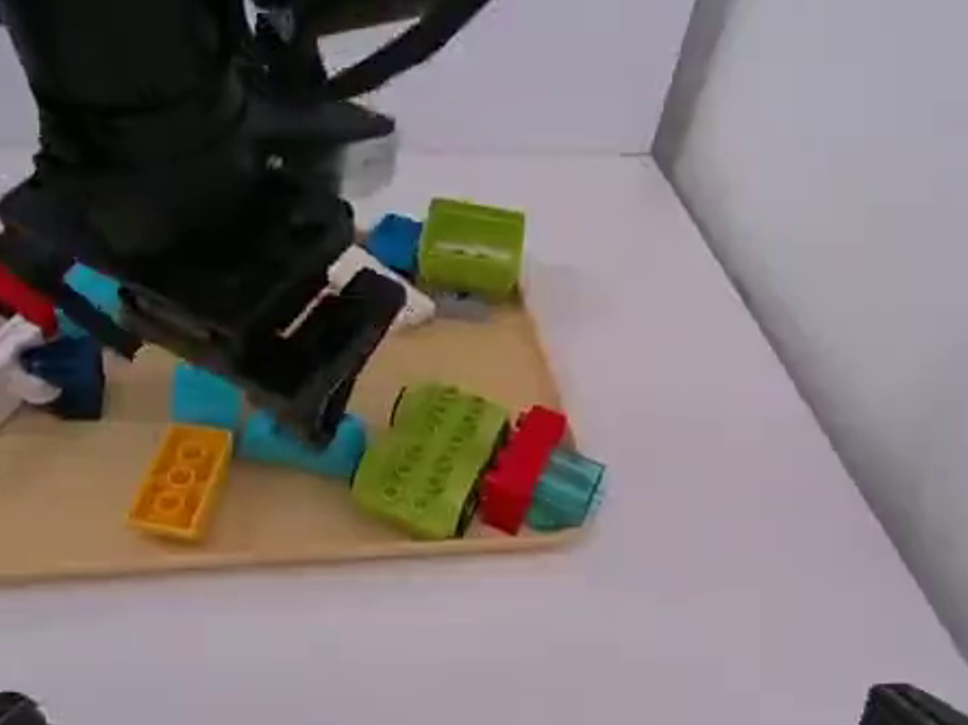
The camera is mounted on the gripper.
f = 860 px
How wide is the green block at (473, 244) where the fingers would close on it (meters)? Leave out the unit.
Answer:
0.065
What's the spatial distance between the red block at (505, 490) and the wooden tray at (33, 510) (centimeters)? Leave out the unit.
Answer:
23.0
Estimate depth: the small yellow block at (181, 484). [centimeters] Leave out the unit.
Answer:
41.6
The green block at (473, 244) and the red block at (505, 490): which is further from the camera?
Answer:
green block
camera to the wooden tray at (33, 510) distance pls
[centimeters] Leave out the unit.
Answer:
41.2
